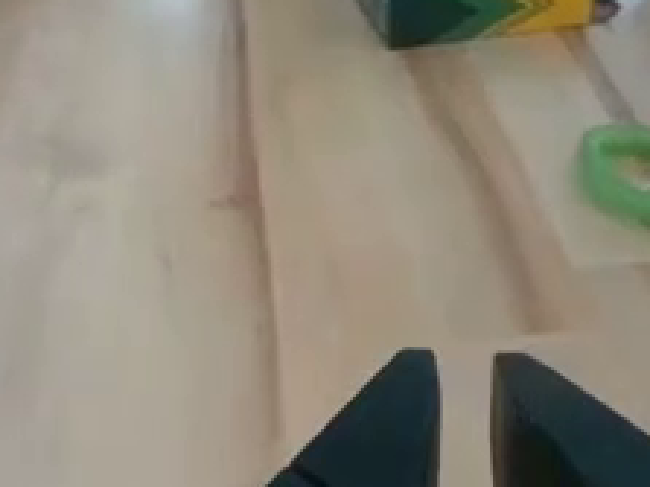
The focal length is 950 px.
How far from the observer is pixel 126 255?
30.0 centimetres

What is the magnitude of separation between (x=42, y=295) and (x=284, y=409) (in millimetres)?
86

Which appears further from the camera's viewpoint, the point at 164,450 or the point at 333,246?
the point at 333,246

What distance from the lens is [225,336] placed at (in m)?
0.270

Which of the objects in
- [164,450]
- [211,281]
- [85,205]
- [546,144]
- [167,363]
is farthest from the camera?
[546,144]

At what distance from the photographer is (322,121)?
1.174 ft

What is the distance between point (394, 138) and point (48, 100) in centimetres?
13.6

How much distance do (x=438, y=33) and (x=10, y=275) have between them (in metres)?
0.206

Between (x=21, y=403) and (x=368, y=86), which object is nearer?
(x=21, y=403)

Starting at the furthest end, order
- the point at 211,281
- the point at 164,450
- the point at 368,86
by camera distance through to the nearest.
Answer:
the point at 368,86
the point at 211,281
the point at 164,450

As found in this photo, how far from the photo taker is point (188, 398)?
9.97 inches

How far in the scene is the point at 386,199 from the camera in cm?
32.0

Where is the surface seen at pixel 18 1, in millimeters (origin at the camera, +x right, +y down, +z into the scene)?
(-139, -111, 440)

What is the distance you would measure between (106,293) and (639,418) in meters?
0.156

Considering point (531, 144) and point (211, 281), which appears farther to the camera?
point (531, 144)

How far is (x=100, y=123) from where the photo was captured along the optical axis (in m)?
0.359

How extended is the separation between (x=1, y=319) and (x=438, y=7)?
220mm

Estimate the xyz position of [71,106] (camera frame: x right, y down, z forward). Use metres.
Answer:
(-0.096, -0.053, 0.369)

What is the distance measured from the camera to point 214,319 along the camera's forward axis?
0.277 metres

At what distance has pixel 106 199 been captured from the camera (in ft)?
1.056

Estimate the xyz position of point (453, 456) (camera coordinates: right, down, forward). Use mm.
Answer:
(32, 53, 236)

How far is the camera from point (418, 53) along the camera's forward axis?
0.398 m

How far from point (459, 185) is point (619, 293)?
7.1 centimetres
